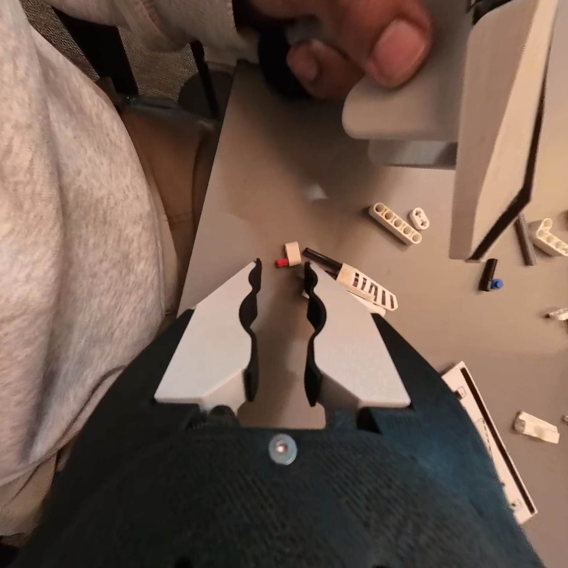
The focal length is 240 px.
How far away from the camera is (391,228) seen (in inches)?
6.26

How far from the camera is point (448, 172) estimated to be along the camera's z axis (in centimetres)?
16.6

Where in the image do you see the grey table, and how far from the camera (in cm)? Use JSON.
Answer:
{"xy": [276, 172], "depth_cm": 15.6}

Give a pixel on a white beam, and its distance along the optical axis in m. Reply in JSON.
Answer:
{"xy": [395, 227], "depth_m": 0.157}

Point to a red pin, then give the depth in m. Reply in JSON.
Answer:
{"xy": [280, 263], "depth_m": 0.154}

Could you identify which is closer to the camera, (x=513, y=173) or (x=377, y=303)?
(x=513, y=173)

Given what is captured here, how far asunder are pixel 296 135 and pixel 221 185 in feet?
0.194

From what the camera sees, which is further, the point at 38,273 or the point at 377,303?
the point at 377,303

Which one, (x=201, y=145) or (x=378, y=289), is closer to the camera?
(x=378, y=289)

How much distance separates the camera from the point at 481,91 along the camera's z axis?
0.065 metres

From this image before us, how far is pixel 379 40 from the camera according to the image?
0.079 metres

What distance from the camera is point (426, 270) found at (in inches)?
6.66

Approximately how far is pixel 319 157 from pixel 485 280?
14.5cm

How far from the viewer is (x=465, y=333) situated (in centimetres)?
17.4

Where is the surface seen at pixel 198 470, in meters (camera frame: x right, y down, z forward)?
(-0.017, 0.036, 0.047)

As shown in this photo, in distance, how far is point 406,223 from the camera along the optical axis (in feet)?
0.517

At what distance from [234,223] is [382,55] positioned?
10.6 cm

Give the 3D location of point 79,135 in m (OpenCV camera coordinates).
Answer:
(-0.131, -0.095, 0.153)

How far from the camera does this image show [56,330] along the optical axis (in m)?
0.142

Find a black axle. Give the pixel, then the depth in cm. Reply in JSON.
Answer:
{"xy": [322, 258], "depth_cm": 15.6}

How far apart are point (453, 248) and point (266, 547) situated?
0.310ft
